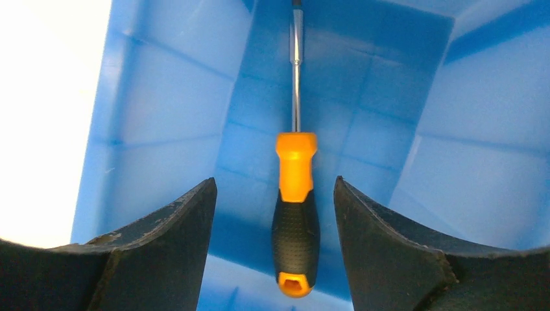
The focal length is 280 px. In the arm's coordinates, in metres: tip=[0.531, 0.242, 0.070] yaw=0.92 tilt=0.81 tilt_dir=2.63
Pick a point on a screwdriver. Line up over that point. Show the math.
Screwdriver: pixel (294, 226)
Spot straight below the gripper: (280, 179)
Offset right in the image ≈ 0.009 m
Offset up in the image ≈ -0.028 m
Image right, in the arm's axes = (cos(yaw), sin(yaw)) = (cos(0.92), sin(0.92)) = (0.606, 0.796)
Image up, in the arm's axes = (-sin(yaw), cos(yaw)) = (-0.796, 0.606)
Move = offset right * image right + offset up * image up = 0.009 * (0.606, 0.796) + (-0.028) * (-0.796, 0.606) = (0.028, -0.010) m
Target = tip + move = (0.531, 0.242) + (0.028, -0.010) = (0.559, 0.232) m
Length of the move = sqrt(0.028^2 + (-0.010)^2) = 0.030 m
Lined up already (within 0.02 m)? 0.030 >= 0.02, so no
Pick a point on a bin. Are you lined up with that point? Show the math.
Bin: pixel (427, 69)
Spot straight below the gripper: (280, 179)
Offset right in the image ≈ 0.091 m
Offset up in the image ≈ 0.070 m
Image right, in the arm's axes = (cos(yaw), sin(yaw)) = (cos(0.92), sin(0.92)) = (0.606, 0.796)
Image up, in the arm's axes = (-sin(yaw), cos(yaw)) = (-0.796, 0.606)
Move = offset right * image right + offset up * image up = 0.091 * (0.606, 0.796) + 0.070 * (-0.796, 0.606) = (-0.001, 0.115) m
Target = tip + move = (0.531, 0.242) + (-0.001, 0.115) = (0.530, 0.357) m
Length of the move = sqrt((-0.001)^2 + 0.115^2) = 0.115 m
Lined up (within 0.02 m)? 0.115 >= 0.02, so no
